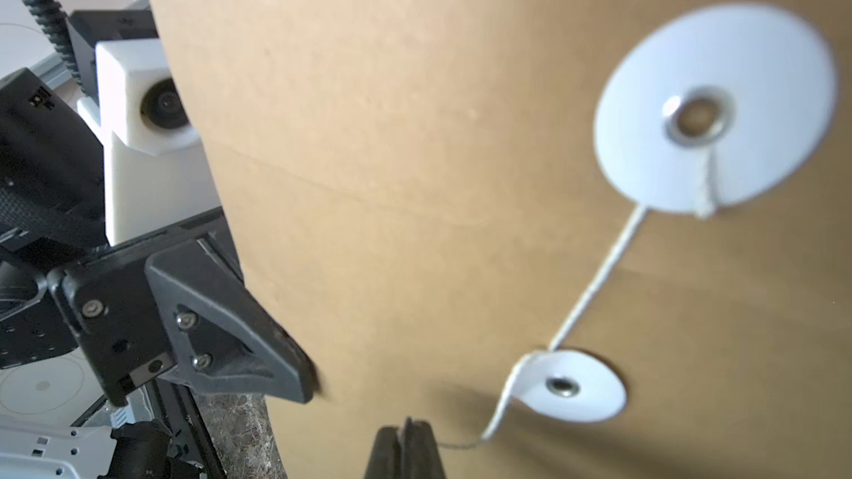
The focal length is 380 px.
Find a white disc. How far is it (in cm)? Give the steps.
Position in the image: (741, 55)
Opposite edges: (688, 13), (741, 201)
Size in pixels = √((741 - 688)² + (201 - 13)²) = 195 px
True size ≈ 2.3 cm
Distance from the camera = focal length · true size / size in pixels = 380 · 2.3 / 195 = 4.5 cm
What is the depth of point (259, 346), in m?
0.14
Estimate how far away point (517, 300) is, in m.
0.08
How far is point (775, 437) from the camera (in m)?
0.07
